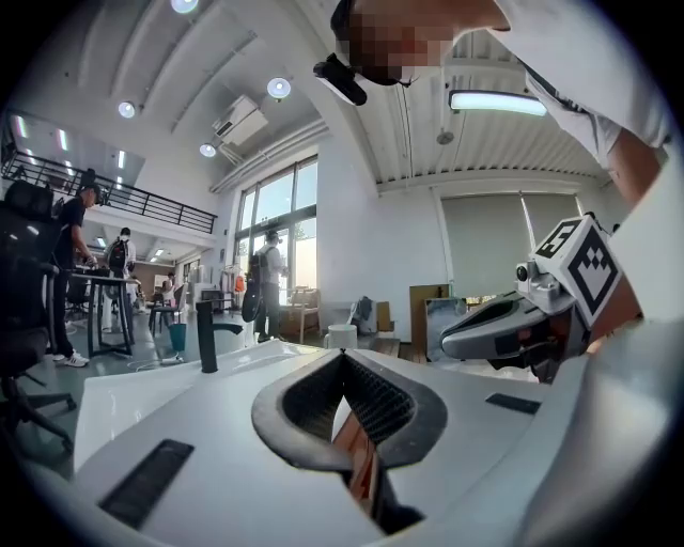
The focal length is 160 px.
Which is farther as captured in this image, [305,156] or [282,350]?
[305,156]

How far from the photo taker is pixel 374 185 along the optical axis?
276.8 centimetres

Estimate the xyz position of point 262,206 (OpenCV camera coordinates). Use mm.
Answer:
(-2334, -1902, 4280)

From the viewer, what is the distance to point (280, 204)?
4027 mm

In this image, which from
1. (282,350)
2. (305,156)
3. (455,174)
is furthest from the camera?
(305,156)

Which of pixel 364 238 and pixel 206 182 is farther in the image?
pixel 206 182

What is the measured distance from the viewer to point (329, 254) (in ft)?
10.686

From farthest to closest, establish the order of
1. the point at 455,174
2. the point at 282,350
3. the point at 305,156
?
the point at 305,156 → the point at 455,174 → the point at 282,350

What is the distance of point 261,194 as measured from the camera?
4345 millimetres

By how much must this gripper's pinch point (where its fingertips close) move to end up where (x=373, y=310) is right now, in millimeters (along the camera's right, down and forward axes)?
(544, 631, 2639)

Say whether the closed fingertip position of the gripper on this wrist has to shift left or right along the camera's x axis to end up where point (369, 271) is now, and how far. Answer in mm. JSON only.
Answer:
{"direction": "right", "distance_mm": 501}

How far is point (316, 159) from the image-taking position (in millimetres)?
3645

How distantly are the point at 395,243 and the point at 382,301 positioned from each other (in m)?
1.108

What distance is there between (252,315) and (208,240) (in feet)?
15.799

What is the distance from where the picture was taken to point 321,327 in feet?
9.976

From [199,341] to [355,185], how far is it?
350.7 cm

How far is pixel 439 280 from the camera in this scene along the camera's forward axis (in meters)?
2.568

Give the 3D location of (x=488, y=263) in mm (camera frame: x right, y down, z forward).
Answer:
(2705, -147, 2368)

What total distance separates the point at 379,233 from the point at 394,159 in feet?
4.584

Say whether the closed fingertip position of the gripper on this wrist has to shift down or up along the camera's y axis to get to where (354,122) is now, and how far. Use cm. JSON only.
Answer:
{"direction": "up", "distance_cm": 198.4}

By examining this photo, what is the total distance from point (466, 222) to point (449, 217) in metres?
0.348

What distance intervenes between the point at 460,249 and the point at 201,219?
7442 millimetres

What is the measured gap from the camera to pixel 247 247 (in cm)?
435.3

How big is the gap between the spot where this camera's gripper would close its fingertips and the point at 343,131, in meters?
2.326

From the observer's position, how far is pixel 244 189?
4.477 meters

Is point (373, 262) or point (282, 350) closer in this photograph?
point (282, 350)

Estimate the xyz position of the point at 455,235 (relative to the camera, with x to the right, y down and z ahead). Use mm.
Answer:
(2104, -663, 2592)
